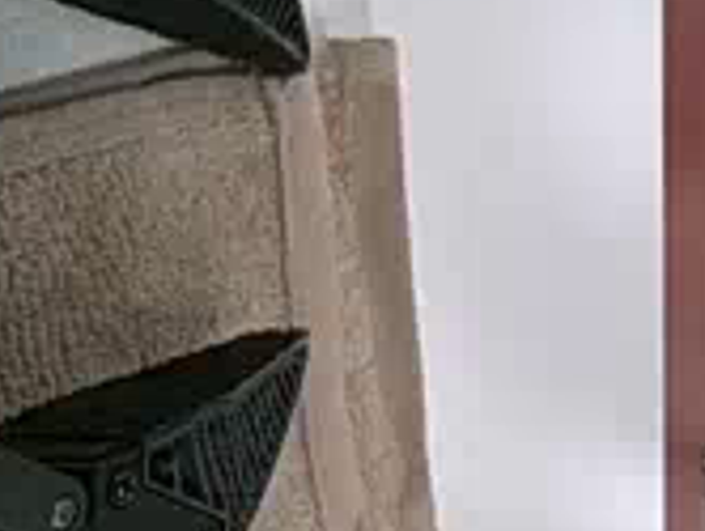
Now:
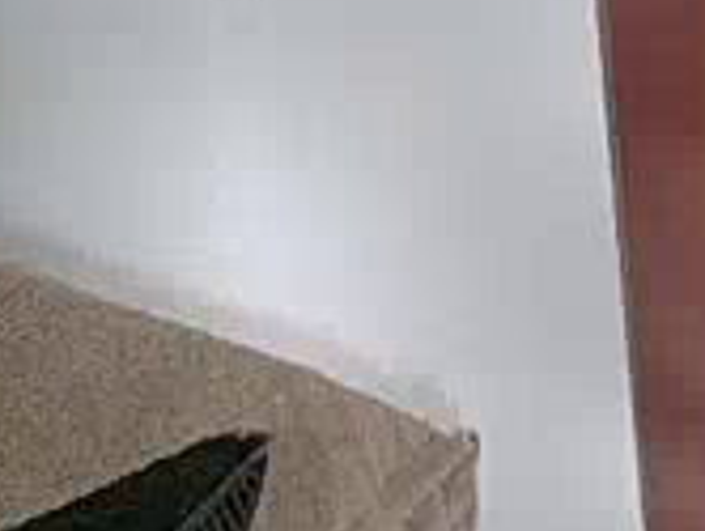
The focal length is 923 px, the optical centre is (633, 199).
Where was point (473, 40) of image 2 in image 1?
[533, 171]
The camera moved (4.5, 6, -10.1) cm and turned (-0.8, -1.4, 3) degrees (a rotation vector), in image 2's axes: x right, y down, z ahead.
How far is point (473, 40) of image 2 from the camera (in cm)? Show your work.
Same point in image 1: (533, 171)
Lens distortion: small
Without the rotation = (533, 171) rotated by (0.8, 1.4, -3) degrees = (554, 163)
Parallax in y = 163 - 40 = 123 px
Pixels from centre = 163 - 199 = -36 px
Depth = (focal length * move down - pixels from centre * move ahead) / parallax = (923 * 6 - (-36) * (-10.1)) / 123 = (5538 - 363.6) / 123 = 5174.4 / 123 = 42.1 cm
